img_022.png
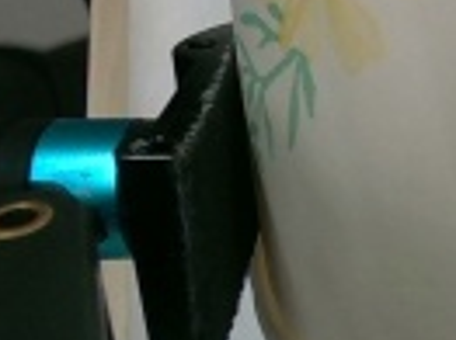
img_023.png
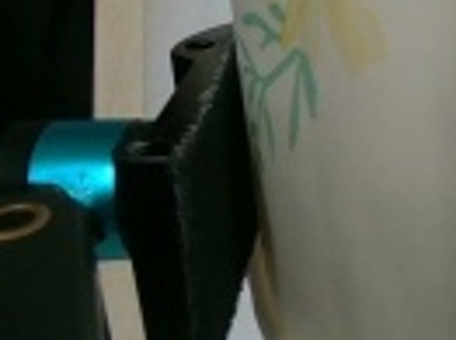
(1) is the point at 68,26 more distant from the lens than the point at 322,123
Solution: yes
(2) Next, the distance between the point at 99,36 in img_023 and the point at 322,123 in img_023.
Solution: about 5.0 inches
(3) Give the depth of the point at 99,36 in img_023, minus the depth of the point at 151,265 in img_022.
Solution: 4.4 inches
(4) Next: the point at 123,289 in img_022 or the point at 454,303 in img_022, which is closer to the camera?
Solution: the point at 454,303 in img_022
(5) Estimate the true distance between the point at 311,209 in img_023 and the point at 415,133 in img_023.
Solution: about 0.6 inches
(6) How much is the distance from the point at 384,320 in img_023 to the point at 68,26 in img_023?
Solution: about 9.8 inches
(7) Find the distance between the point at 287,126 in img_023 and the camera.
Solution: about 3.2 inches
